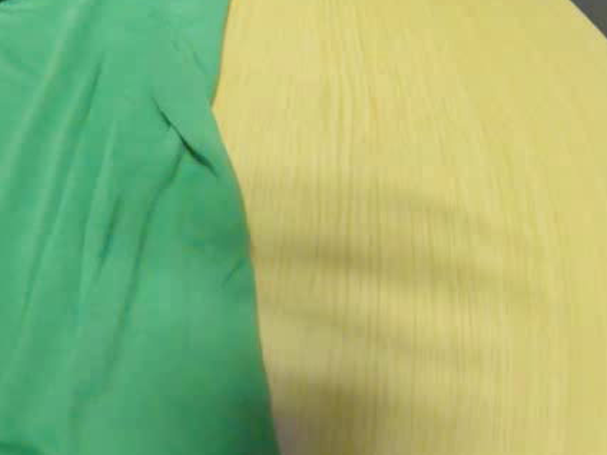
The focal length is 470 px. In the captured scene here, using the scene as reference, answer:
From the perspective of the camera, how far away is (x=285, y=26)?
259mm

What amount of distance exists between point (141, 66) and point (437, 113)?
0.155m

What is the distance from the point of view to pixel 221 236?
0.165m

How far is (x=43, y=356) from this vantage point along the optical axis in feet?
0.420

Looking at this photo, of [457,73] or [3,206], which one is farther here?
[457,73]

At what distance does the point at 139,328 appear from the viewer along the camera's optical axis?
0.463 feet

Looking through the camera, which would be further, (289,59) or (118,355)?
(289,59)

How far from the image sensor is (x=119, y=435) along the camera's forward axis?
12.0 cm

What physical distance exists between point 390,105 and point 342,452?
184mm

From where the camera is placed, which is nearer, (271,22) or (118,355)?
(118,355)

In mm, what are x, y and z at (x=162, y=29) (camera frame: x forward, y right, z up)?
(239, -74, 136)

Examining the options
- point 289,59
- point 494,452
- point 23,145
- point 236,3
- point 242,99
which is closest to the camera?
point 494,452

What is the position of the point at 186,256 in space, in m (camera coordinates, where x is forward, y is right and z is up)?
(0.158, -0.041, -0.011)

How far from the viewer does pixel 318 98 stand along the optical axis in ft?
0.729

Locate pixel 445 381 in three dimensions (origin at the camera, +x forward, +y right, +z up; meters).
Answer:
(0.154, 0.055, -0.060)

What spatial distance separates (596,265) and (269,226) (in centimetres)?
16.7

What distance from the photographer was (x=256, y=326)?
0.493ft

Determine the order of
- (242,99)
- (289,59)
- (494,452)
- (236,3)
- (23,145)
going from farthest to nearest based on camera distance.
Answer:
(236,3)
(289,59)
(242,99)
(23,145)
(494,452)

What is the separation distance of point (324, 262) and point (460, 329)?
0.198 feet

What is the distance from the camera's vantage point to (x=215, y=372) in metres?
0.138

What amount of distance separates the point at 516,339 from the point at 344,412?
81 millimetres

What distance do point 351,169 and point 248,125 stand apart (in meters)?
0.051

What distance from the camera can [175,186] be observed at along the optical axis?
0.571 feet
